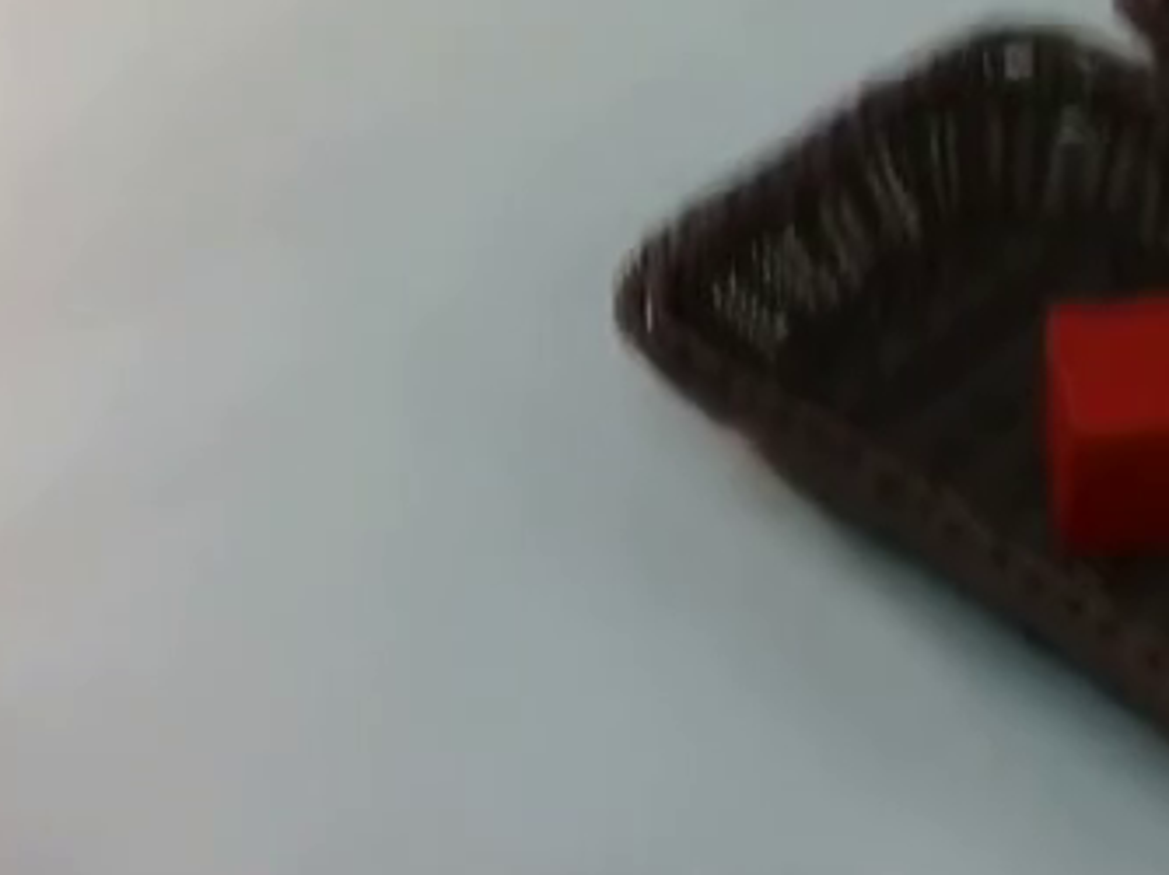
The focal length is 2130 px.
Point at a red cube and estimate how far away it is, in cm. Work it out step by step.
Location: (1153, 400)
Edge pixels: (1144, 297), (1165, 548)
Apparent size = √((1165 − 1144)² + (548 − 297)²) = 252 px
True size ≈ 6.8 cm
Depth = focal length × true size / apparent size = 2130 × 6.8 / 252 = 57.5 cm
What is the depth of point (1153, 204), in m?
0.658
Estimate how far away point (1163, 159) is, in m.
0.650
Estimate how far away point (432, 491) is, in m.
0.638
